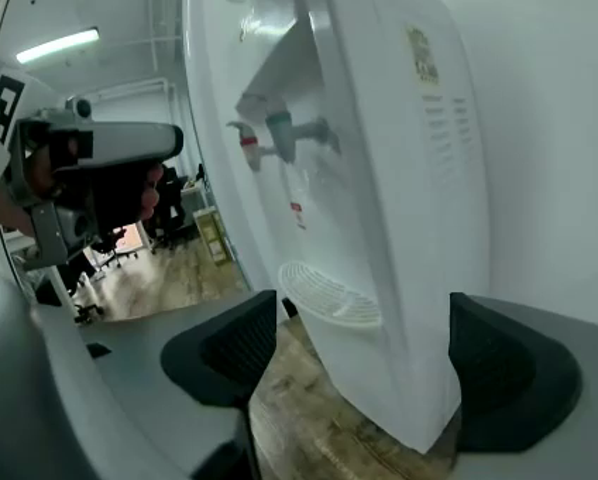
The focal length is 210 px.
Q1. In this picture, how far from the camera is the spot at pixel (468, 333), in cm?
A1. 6.4cm

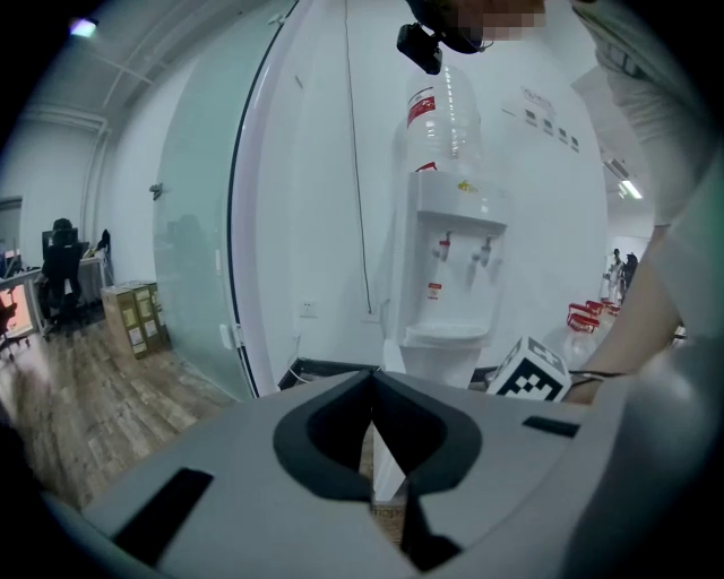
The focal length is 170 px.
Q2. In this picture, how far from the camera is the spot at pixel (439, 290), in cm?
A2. 43.4cm

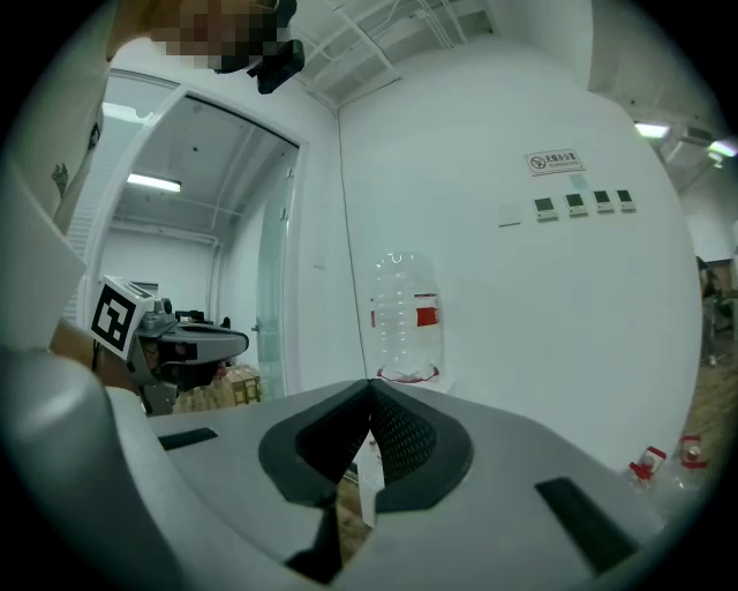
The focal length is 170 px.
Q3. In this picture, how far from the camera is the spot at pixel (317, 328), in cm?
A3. 100.2cm

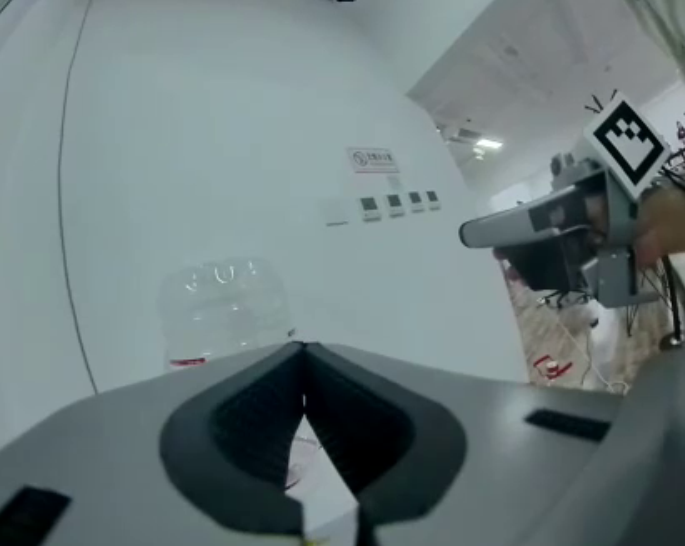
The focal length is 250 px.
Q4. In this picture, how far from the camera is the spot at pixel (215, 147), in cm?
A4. 60.3cm

